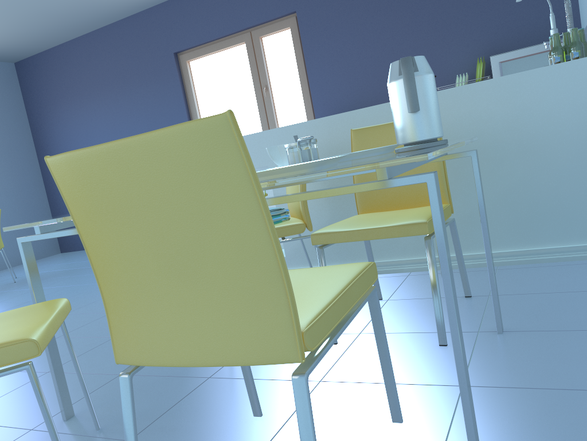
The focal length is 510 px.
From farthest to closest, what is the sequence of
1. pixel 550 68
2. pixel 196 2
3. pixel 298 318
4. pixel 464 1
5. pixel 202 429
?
pixel 196 2, pixel 464 1, pixel 550 68, pixel 202 429, pixel 298 318

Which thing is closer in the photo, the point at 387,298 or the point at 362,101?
the point at 387,298

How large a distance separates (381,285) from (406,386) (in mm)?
1001

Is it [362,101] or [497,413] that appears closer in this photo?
[497,413]

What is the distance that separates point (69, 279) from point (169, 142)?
4045mm

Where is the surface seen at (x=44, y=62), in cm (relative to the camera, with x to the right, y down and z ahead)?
(-305, -193, 625)

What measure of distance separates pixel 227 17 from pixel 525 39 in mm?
2767

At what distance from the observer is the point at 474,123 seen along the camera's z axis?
218cm

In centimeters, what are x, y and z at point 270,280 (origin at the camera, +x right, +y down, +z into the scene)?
(-3, 9, 73)

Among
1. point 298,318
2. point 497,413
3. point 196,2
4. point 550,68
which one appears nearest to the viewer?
point 298,318

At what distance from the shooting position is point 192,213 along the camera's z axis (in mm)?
722

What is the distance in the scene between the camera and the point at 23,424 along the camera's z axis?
5.01 feet

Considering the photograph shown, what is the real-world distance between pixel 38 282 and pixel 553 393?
54.1 inches

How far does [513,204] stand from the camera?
85.7 inches

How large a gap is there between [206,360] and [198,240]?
0.19 m

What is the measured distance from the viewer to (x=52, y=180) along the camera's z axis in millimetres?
6576

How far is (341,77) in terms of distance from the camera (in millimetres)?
4660

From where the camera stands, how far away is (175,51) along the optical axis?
5391 mm

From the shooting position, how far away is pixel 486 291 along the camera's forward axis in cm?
193

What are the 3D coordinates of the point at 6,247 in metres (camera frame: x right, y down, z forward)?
(-3.45, 0.33, 6.11)

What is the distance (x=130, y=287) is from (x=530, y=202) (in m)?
1.84

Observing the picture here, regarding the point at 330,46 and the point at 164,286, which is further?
the point at 330,46

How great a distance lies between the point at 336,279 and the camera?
98 cm
